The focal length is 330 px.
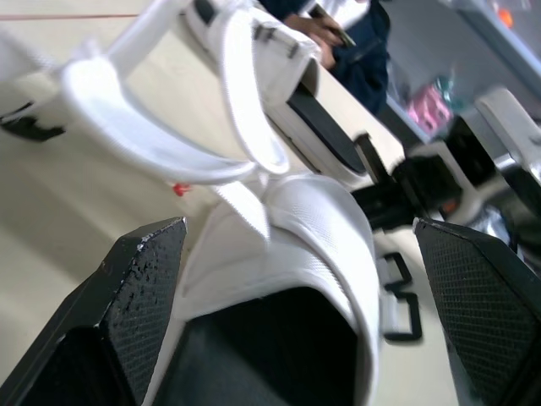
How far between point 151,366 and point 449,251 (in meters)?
0.075

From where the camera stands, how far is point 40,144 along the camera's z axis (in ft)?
0.546

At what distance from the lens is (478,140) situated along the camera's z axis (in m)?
0.182

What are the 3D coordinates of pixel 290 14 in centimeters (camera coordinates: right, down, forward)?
(4.6, -52.0, 92.4)

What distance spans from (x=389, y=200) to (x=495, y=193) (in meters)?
0.060

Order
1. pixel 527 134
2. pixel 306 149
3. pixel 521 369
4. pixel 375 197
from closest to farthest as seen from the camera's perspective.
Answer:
pixel 521 369 < pixel 527 134 < pixel 375 197 < pixel 306 149

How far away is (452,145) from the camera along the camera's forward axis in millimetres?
196

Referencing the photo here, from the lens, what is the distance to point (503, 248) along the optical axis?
2.83 inches

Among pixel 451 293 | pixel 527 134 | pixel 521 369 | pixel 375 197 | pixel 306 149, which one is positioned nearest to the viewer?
pixel 521 369

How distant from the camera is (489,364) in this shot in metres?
0.067

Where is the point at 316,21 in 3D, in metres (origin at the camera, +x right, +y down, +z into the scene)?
(0.116, -0.486, 0.897)

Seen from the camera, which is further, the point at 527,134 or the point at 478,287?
the point at 527,134

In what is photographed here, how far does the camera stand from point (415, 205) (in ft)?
0.697

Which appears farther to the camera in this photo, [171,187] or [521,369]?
[171,187]

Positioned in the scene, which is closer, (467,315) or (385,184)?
(467,315)

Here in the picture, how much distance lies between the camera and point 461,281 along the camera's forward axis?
7.6 cm

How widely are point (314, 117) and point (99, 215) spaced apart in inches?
10.23

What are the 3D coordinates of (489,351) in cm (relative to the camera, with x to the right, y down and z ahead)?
(4.3, 3.0, 6.7)

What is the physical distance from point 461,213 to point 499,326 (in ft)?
0.512

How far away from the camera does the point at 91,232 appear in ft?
0.518

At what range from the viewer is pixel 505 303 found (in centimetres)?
6.3

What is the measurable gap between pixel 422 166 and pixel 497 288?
0.155m
